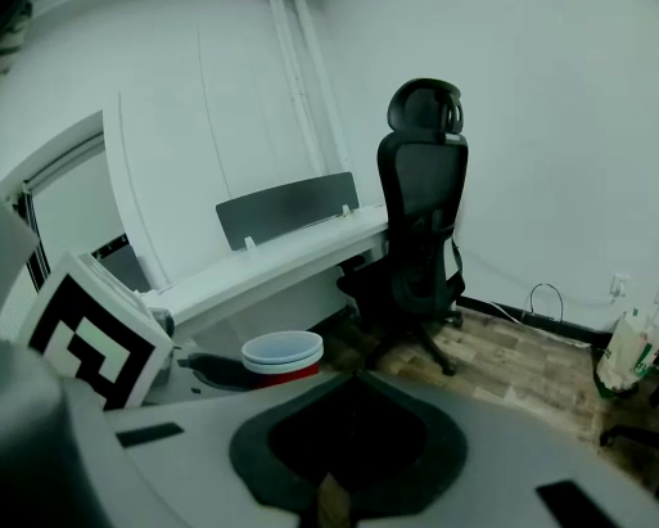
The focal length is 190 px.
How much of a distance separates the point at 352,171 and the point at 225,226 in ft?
2.844

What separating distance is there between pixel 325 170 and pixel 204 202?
705 mm

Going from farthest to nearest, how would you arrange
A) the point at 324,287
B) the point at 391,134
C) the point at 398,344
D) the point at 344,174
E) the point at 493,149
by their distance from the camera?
the point at 324,287
the point at 344,174
the point at 398,344
the point at 493,149
the point at 391,134

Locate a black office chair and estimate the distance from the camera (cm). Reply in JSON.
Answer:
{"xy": [418, 208], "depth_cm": 60.9}

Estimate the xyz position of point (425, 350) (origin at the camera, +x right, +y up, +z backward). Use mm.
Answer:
(535, -486, -948)

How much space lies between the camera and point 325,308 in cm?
138.2

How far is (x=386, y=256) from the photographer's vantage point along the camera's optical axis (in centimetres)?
122.3

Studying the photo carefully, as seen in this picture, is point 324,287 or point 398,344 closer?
point 398,344

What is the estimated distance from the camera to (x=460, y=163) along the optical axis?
2.061 ft

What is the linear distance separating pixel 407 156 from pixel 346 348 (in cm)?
110.8

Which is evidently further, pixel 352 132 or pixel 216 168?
pixel 352 132

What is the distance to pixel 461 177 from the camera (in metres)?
0.658

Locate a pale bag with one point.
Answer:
[626, 337]

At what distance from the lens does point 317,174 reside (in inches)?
44.45

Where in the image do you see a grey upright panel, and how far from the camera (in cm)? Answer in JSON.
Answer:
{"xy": [287, 208], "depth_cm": 102.6}

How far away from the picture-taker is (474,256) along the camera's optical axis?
958 mm

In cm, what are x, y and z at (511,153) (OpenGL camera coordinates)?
(80.1, 52.8, -59.5)

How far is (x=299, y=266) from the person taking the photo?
510 mm

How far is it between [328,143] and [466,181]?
890mm

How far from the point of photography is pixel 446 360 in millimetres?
751
